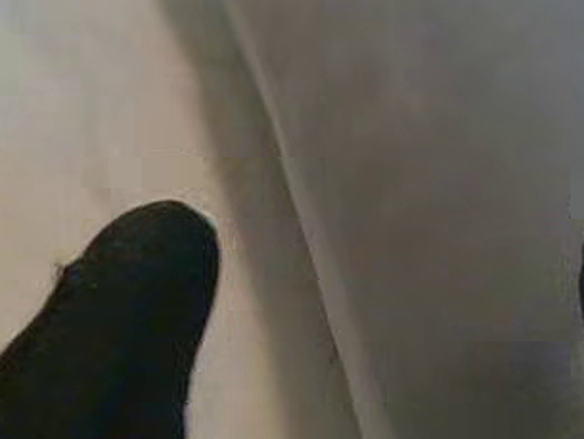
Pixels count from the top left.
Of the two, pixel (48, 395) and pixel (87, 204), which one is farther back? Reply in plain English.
Pixel (87, 204) lies farther out.

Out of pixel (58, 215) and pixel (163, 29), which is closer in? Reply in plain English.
Pixel (58, 215) is nearer the lens.

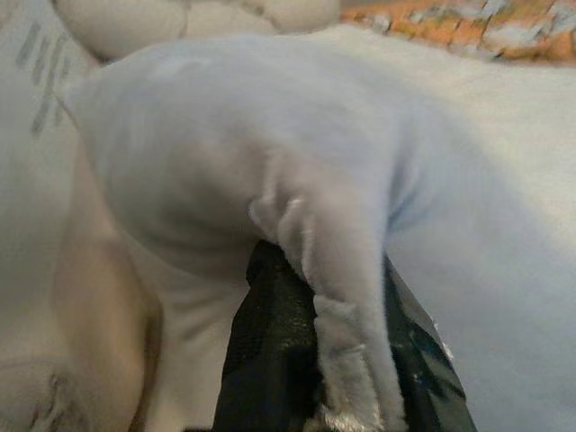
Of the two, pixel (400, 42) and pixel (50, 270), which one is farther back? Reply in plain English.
Pixel (400, 42) lies farther out.

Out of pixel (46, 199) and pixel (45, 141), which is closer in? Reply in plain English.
Pixel (46, 199) is nearer the lens.

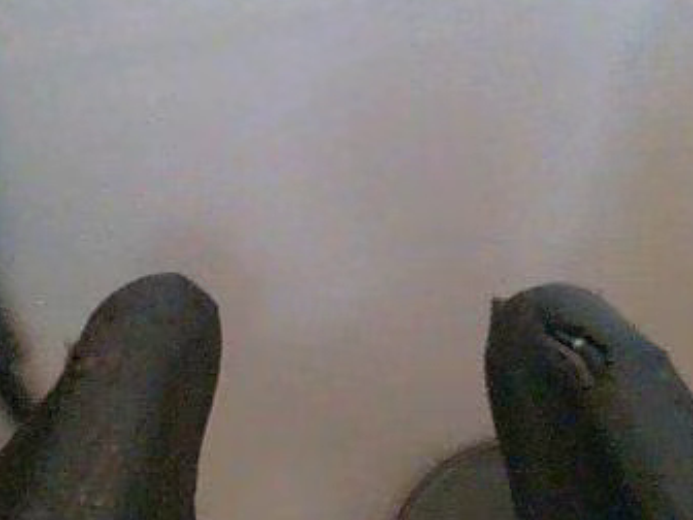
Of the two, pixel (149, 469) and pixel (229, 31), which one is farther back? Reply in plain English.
Pixel (229, 31) lies farther out.

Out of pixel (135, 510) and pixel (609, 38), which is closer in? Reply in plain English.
Pixel (135, 510) is nearer the lens.

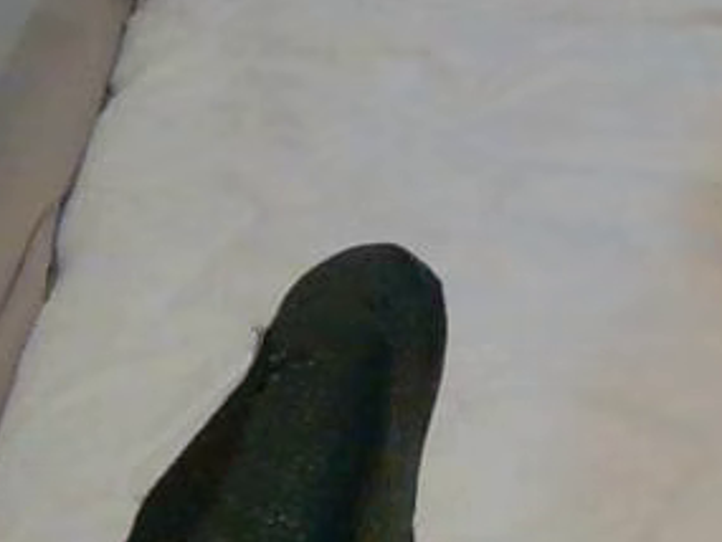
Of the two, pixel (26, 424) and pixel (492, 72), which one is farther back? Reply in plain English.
Pixel (492, 72) lies farther out.

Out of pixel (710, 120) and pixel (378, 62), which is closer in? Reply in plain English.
Pixel (710, 120) is nearer the lens.

